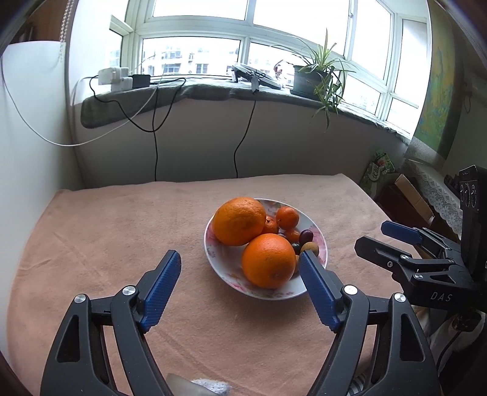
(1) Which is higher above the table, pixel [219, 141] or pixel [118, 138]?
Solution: pixel [118, 138]
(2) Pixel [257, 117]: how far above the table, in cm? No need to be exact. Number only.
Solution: 11
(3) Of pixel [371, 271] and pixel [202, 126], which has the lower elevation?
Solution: pixel [371, 271]
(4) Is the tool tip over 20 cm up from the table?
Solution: no
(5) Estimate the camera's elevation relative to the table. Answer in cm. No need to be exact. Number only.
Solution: 22
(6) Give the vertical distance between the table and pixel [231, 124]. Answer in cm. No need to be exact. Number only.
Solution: 9
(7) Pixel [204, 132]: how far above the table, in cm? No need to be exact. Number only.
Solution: 7
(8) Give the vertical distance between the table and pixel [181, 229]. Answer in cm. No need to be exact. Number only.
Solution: 0
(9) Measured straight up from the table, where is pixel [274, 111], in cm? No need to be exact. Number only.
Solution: 13
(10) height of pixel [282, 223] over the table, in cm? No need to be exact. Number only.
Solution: 3
